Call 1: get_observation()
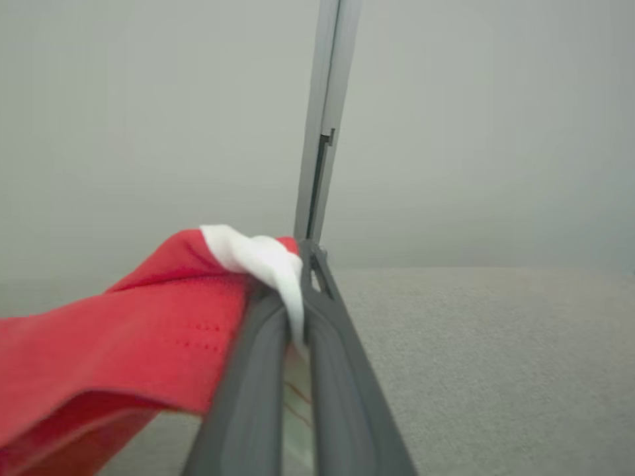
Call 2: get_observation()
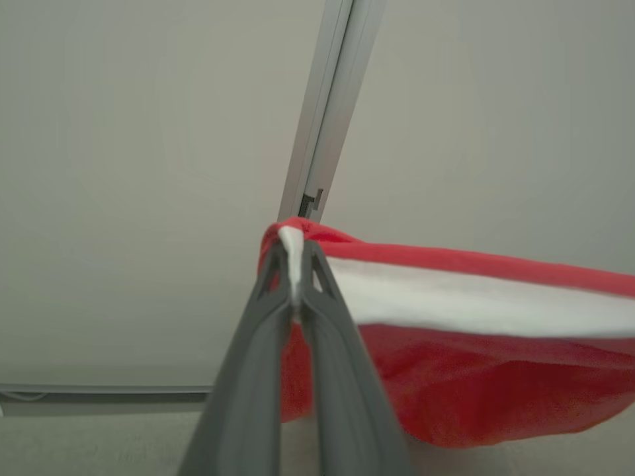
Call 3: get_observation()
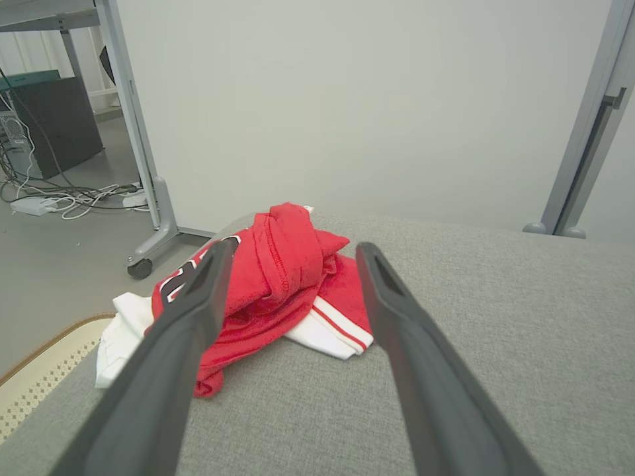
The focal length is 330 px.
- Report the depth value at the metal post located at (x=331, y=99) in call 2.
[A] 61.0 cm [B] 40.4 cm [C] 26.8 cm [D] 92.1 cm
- B
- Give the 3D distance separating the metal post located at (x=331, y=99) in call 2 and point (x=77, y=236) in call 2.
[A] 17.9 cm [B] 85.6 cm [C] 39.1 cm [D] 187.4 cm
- C
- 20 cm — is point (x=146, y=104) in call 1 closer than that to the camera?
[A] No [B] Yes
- A
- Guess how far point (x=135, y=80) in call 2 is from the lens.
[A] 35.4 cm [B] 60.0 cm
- A
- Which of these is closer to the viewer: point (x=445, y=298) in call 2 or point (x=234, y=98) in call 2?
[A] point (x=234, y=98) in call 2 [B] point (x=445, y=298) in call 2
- B
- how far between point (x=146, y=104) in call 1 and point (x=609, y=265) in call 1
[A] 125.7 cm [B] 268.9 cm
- A
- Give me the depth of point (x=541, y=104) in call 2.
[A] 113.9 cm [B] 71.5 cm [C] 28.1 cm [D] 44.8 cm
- D
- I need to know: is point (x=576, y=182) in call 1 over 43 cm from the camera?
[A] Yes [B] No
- A
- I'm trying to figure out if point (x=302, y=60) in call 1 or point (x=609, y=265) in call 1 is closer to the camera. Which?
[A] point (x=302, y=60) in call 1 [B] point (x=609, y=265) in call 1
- A
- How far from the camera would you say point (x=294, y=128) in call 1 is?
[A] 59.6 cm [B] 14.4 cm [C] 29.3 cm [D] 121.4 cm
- A
